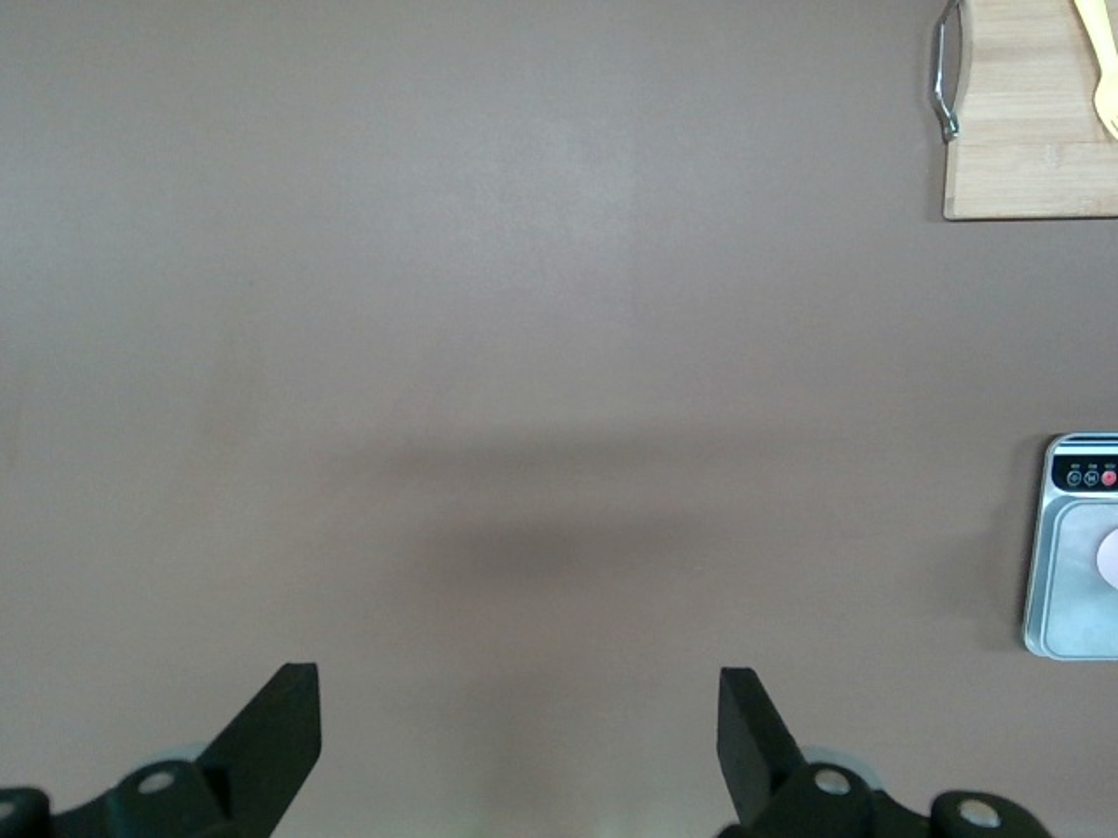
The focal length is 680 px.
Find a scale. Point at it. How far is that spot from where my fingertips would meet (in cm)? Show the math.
Where the fingertips would meet: pixel (521, 682), depth ≈ 16.4 cm
Scale: pixel (1073, 583), depth ≈ 57.0 cm
Forward = object depth - fingertip depth = 57.0 - 16.4 = 40.6 cm
Right of the fingertips ≈ 44.3 cm
Down from the fingertips ≈ 7.2 cm
Total distance = √(forward² + right² + down²) = √(40.6² + 44.3² + 7.2²) = 60.5 cm
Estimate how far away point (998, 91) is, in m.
0.524
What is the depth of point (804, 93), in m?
0.528
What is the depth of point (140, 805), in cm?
9.8
